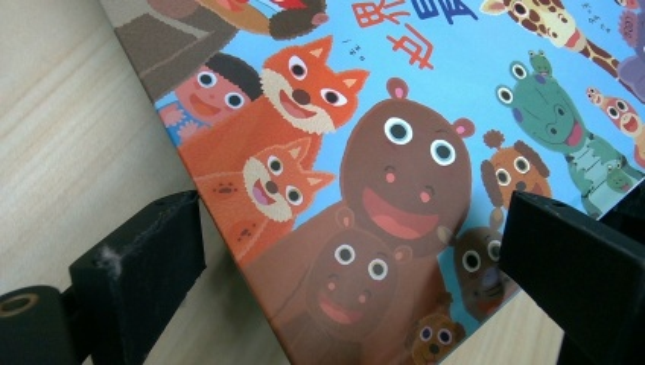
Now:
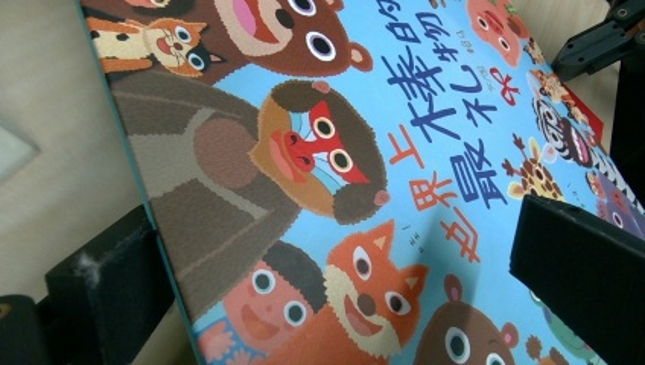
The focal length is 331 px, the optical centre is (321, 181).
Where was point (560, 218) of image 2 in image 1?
moved
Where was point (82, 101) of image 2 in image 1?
out of view
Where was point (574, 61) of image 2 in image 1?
out of view
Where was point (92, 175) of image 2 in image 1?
out of view
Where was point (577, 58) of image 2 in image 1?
out of view
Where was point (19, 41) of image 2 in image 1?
out of view
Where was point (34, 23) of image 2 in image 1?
out of view
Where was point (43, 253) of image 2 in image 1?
out of view
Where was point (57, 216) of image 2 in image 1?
out of view
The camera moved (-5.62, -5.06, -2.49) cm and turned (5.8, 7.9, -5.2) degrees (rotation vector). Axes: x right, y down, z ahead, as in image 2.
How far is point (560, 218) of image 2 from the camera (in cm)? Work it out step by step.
In image 1: it moved, so can't triangulate
Depth ≈ 7.6 cm
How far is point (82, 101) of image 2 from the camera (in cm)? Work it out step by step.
In image 1: out of view, so can't triangulate
Depth ≈ 12.8 cm
